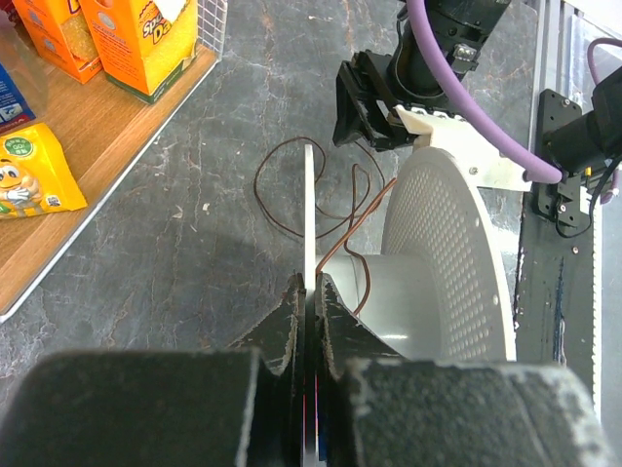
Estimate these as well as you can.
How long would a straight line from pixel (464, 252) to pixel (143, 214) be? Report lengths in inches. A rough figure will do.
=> Approximately 11 in
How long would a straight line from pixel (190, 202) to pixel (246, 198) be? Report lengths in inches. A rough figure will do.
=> Approximately 2 in
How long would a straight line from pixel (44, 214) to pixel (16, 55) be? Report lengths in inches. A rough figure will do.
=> Approximately 5 in
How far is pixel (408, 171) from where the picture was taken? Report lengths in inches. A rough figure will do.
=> Approximately 8 in
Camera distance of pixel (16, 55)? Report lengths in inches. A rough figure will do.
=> Approximately 11 in
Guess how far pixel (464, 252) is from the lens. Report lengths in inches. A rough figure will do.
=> Approximately 6 in
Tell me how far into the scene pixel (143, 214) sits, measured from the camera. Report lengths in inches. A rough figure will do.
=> Approximately 13 in
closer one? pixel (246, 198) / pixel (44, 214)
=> Pixel (44, 214)
